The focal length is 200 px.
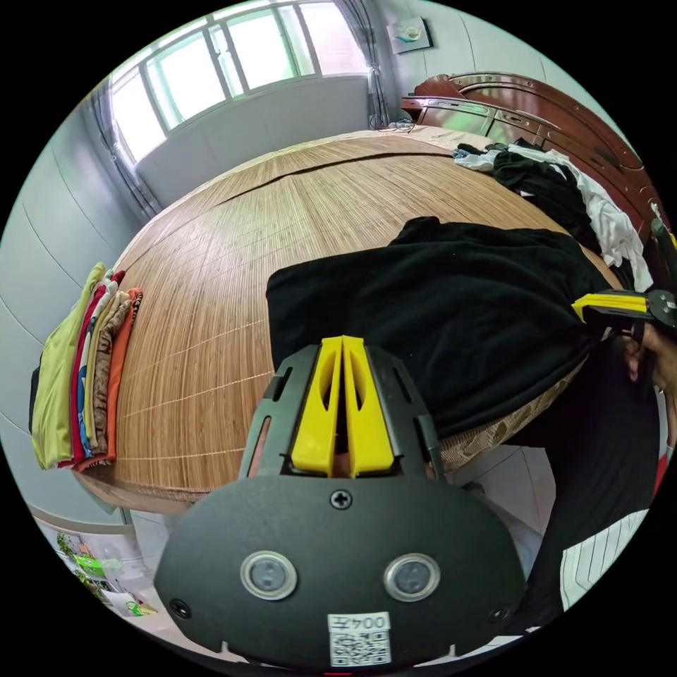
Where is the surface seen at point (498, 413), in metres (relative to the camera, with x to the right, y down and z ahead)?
(0.147, 0.064, 0.145)

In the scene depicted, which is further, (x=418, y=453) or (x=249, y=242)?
(x=249, y=242)

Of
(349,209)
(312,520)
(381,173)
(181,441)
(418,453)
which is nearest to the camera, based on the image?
(312,520)

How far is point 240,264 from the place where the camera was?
1.094ft

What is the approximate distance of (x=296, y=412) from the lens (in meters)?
0.08

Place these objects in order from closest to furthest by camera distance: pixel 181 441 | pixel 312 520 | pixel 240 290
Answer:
1. pixel 312 520
2. pixel 181 441
3. pixel 240 290

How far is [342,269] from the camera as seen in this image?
22.6 centimetres

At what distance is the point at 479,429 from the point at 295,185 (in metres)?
0.74

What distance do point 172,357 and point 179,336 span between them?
0.137 ft

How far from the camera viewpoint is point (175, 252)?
1.506 feet

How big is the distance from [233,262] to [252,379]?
264mm

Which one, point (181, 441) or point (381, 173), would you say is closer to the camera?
point (181, 441)

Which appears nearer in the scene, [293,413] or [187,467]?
[293,413]

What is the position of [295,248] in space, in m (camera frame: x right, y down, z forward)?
(-0.081, -0.170, 0.321)

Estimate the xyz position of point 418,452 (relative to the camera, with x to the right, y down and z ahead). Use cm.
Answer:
(2.8, 3.9, 6.3)

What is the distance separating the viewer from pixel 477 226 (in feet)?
0.81

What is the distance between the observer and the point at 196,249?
1.379 feet

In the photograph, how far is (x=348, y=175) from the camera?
48.4cm

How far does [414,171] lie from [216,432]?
31.17 inches

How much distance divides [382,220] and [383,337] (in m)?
0.27

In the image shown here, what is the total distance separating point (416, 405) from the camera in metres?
0.08

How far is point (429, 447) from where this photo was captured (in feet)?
0.21

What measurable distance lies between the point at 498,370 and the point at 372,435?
0.553ft
